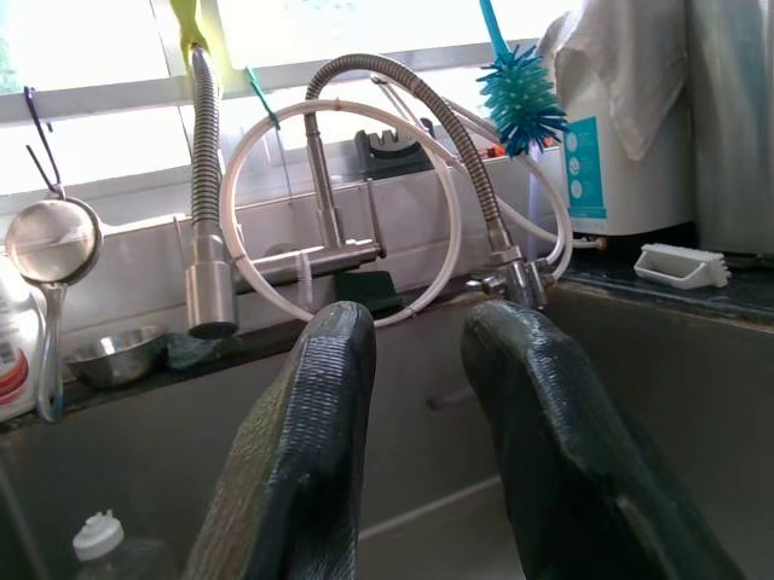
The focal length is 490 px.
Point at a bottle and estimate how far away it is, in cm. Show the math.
Pixel: (111, 556)
Edges: (73, 544), (163, 544)
Size in pixels = 163 - 73 = 90 px
Actual size: about 6.3 cm
Distance from the camera = focal length * actual size / size in pixels = 490 * 6.3 / 90 = 34.3 cm
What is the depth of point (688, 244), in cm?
46.1
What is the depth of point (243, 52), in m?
0.485
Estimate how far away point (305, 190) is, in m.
0.499
